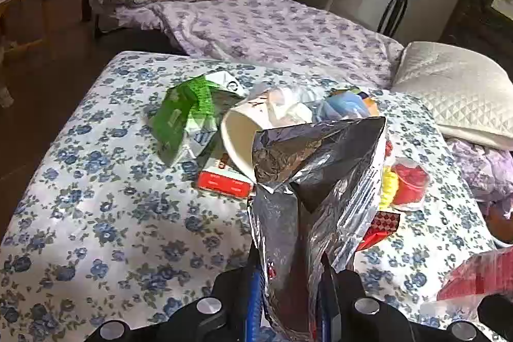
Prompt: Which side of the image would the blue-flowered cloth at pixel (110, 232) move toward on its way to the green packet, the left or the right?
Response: Right.

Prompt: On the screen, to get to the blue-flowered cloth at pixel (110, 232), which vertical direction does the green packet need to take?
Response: Down.

